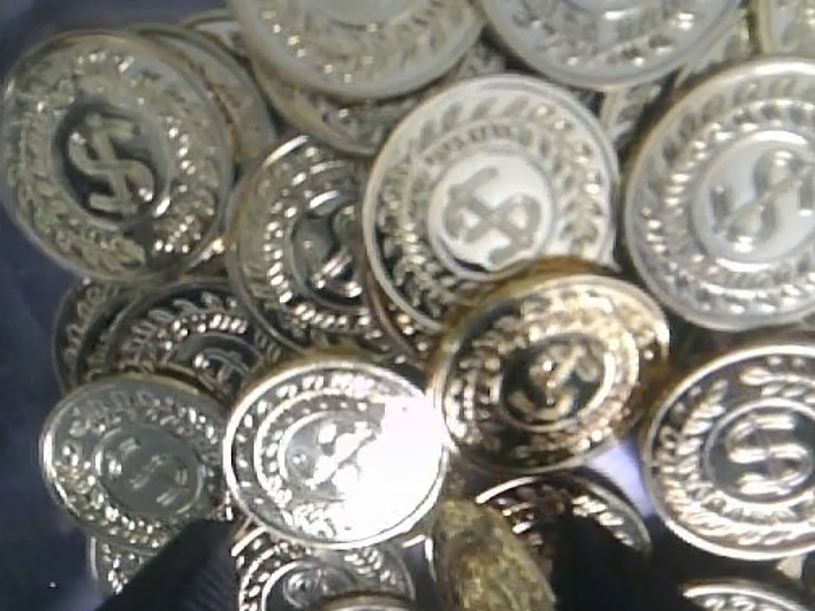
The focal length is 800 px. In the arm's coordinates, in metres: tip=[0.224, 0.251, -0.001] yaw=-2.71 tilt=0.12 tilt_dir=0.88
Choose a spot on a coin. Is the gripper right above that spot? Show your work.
Coin: pixel (110, 154)
Spot straight below the gripper: (401, 555)
Offset right in the picture ~ -0.042 m
Offset up in the picture ~ 0.059 m
Picture right, in the arm's axes = (cos(yaw), sin(yaw)) = (cos(-2.71), sin(-2.71)) = (-0.908, -0.418)
Picture up, in the arm's axes = (-sin(yaw), cos(yaw)) = (0.418, -0.908)
Move = offset right * picture right + offset up * picture up = -0.042 * (-0.908, -0.418) + 0.059 * (0.418, -0.908) = (0.063, -0.036) m
New position = tip + move = (0.224, 0.251) + (0.063, -0.036) = (0.287, 0.215) m
Length of the move = sqrt(0.063**2 + (-0.036)**2) = 0.073 m
Lined up (within 0.02 m)? 0.073 >= 0.02, so no
